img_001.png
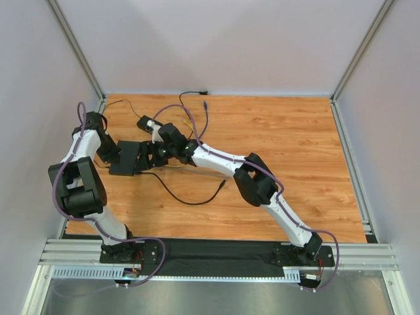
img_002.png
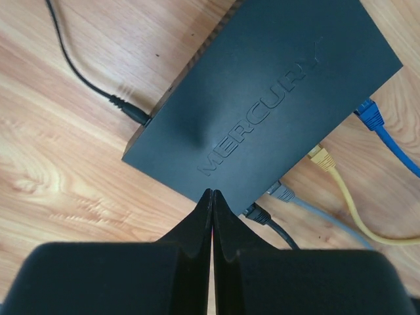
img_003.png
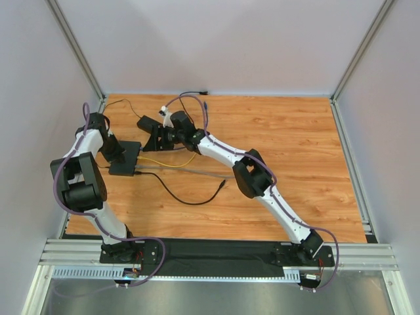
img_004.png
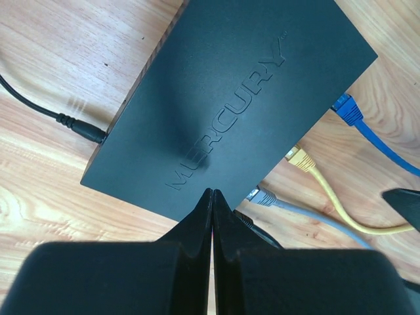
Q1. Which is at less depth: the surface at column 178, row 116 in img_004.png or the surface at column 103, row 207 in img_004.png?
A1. It looks like the surface at column 178, row 116 in img_004.png is nearer.

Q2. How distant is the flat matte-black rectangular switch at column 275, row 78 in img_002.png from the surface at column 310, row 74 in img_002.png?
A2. It's about 2.1 centimeters.

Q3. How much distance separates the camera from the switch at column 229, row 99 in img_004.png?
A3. The switch at column 229, row 99 in img_004.png sits about 13.7 centimeters away.

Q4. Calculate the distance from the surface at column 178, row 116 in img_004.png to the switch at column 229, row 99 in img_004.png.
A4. The distance is about 2.9 centimeters.

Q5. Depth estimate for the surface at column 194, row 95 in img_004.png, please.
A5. Its depth is about 13.3 centimeters.

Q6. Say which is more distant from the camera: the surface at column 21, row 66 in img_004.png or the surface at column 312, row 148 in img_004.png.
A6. The surface at column 312, row 148 in img_004.png lies farther out.

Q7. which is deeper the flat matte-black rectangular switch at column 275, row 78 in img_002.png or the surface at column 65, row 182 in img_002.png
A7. The surface at column 65, row 182 in img_002.png.

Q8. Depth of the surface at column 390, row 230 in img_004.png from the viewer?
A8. 28.1 centimeters or so.

